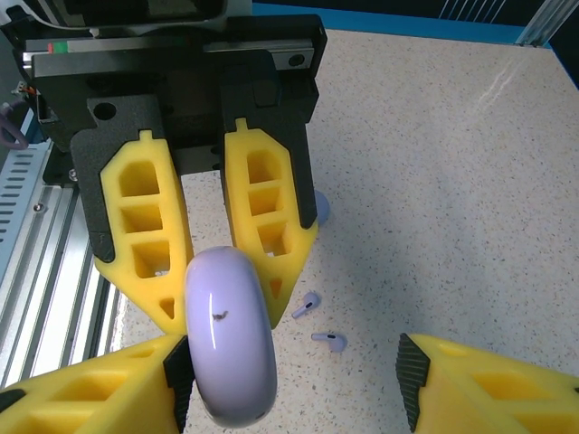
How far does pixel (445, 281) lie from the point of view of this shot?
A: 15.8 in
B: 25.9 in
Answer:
A
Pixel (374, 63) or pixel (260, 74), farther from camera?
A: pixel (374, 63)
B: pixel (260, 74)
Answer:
A
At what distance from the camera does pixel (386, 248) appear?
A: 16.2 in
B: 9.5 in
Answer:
A
